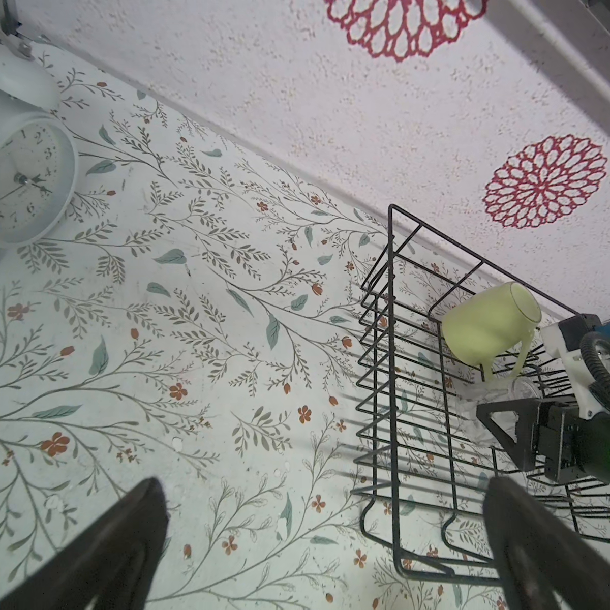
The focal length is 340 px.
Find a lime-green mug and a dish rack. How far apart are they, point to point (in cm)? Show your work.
Lime-green mug: at (492, 323), depth ≈ 42.9 cm
Dish rack: at (428, 471), depth ≈ 39.4 cm
Offset across the image ≈ 18.3 cm
Depth offset = 42.9 − 39.4 = 3.5 cm
Total distance = √(offset across the image² + depth offset²) = √(18.3² + 3.5²) = 18.6 cm
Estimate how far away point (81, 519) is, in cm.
24.0
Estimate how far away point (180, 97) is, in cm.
45.9
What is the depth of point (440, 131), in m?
0.471
